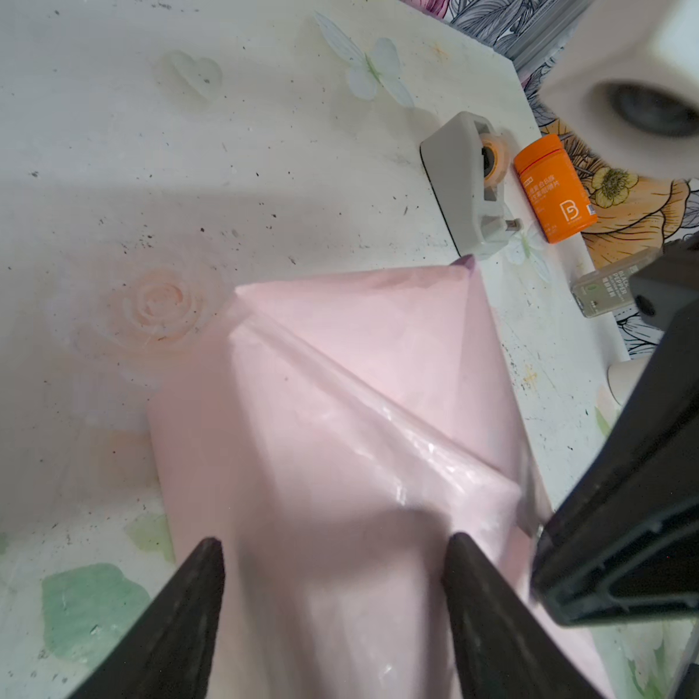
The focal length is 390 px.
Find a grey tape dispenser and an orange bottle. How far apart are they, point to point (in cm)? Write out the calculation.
Grey tape dispenser: pixel (465, 181), depth ≈ 35.1 cm
Orange bottle: pixel (554, 188), depth ≈ 44.9 cm
Difference in the image plane ≈ 13.8 cm
Depth difference = 44.9 − 35.1 = 9.8 cm
Total distance = √(difference in the image plane² + depth difference²) = √(13.8² + 9.8²) = 16.9 cm
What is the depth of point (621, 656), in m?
0.33
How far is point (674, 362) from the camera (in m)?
0.10
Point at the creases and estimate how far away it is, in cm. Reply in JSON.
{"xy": [336, 394], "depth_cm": 8.7}
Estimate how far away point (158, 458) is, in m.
0.17
